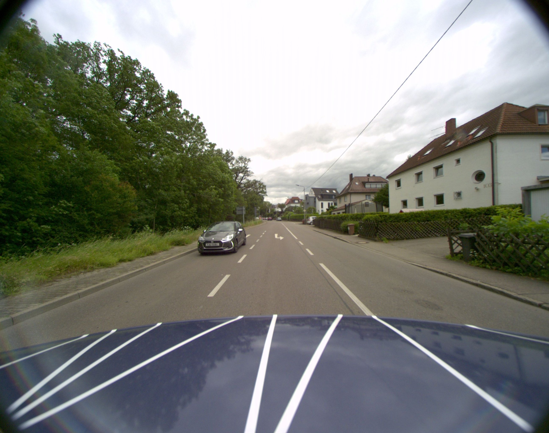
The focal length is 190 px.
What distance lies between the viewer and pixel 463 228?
11.1m

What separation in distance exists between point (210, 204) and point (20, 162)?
59.9 ft

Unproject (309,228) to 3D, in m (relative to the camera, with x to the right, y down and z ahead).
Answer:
(4.61, 1.40, 26.31)

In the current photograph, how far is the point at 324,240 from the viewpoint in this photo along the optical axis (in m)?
13.8

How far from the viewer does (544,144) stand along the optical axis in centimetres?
1395

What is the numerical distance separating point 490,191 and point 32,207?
2736cm

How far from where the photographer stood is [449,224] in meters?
11.4

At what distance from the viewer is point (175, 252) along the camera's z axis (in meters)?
9.47

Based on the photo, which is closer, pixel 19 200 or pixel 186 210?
pixel 19 200

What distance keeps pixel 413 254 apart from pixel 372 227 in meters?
3.97

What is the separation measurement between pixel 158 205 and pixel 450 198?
90.5ft

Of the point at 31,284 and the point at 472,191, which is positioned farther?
the point at 472,191

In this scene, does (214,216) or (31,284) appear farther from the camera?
(214,216)

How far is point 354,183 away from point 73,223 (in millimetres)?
45254

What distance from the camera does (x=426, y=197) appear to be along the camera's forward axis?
20.5 m

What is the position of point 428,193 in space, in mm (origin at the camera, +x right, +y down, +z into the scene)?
(16116, -2625, 20294)

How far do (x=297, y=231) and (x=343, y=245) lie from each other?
412 inches

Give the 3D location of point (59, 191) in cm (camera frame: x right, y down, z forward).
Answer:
(-1153, -145, 1027)

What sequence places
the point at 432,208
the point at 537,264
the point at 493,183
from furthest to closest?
the point at 432,208 > the point at 493,183 > the point at 537,264

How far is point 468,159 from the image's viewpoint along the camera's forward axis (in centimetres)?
1599

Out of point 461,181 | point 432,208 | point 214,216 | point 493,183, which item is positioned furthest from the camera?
point 214,216

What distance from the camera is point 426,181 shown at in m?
20.5

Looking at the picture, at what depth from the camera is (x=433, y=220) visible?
1147 centimetres
